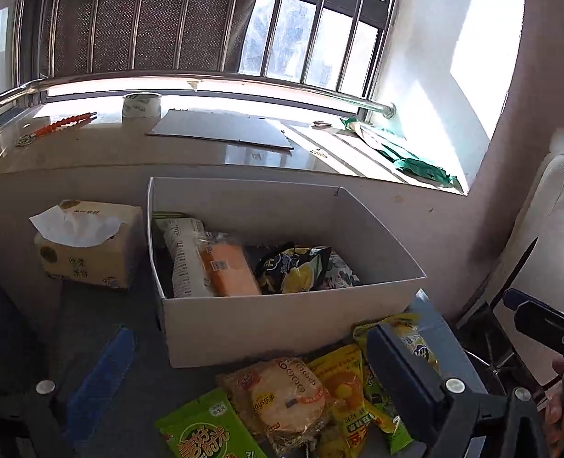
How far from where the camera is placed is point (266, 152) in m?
0.498

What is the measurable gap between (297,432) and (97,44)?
0.925 metres

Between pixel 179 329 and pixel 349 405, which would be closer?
pixel 179 329

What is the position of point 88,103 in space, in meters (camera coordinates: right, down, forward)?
(-0.559, -0.388, 0.632)

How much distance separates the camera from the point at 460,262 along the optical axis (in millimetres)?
887

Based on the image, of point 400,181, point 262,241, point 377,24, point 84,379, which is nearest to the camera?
point 84,379

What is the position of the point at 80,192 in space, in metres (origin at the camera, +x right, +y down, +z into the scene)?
(-0.300, -0.059, 0.344)

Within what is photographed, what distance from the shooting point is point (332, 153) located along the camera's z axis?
1.922ft

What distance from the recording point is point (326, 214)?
0.451 m

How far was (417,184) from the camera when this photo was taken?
58.2 centimetres

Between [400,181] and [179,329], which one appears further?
[400,181]

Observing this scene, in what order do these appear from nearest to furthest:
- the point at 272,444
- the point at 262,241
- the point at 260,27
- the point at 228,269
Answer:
1. the point at 272,444
2. the point at 228,269
3. the point at 262,241
4. the point at 260,27

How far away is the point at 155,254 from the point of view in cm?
35.8

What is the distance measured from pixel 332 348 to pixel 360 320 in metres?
0.055

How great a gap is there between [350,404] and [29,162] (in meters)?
0.567

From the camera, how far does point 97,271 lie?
28.9 centimetres

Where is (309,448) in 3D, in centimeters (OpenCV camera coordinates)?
(3.2, 20.5, 20.7)

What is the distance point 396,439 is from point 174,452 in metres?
0.229

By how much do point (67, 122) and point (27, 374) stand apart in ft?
1.982

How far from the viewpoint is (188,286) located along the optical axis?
11.61 inches

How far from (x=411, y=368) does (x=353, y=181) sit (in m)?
0.460

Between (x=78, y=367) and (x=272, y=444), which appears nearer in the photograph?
(x=78, y=367)

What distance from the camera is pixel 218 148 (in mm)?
463
